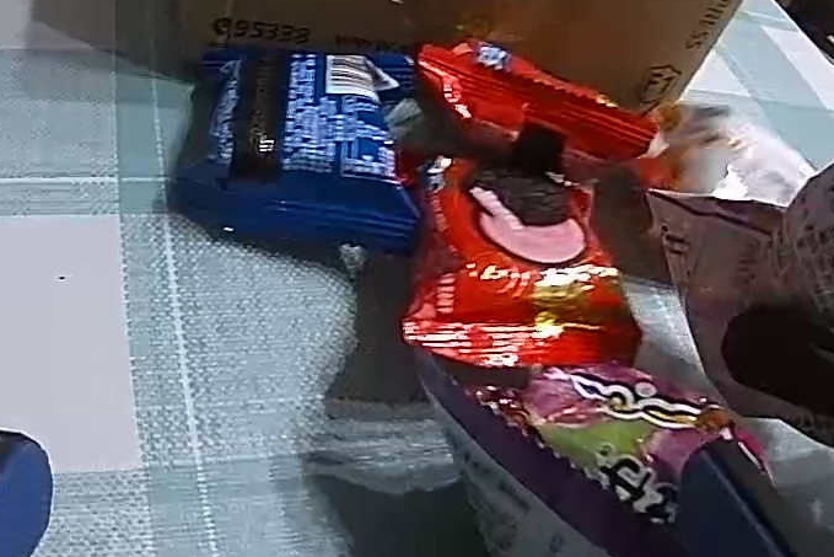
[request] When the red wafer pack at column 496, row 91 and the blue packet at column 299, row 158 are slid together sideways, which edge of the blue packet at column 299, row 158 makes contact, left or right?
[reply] right
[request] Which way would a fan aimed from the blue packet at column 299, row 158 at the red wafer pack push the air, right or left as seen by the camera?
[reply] right
